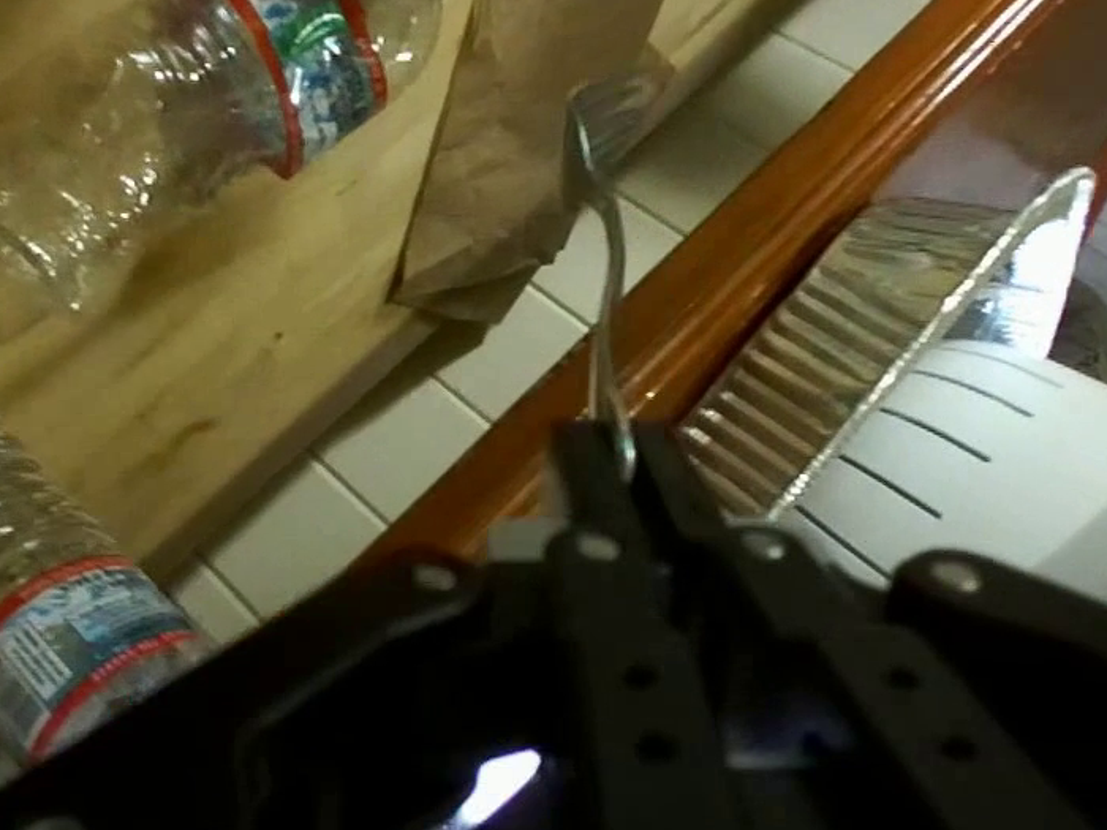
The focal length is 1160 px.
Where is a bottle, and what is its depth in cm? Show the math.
Pixel: (277, 38)
Endpoints: (121, 14), (239, 173)
Size in pixels = √((239 − 121)² + (173 − 14)²) = 198 px
True size ≈ 6.3 cm
Depth = focal length × true size ÷ size in pixels = 1160 × 6.3 ÷ 198 = 36.9 cm
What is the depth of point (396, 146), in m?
0.493
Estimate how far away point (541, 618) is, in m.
0.120
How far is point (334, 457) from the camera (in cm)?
63.7
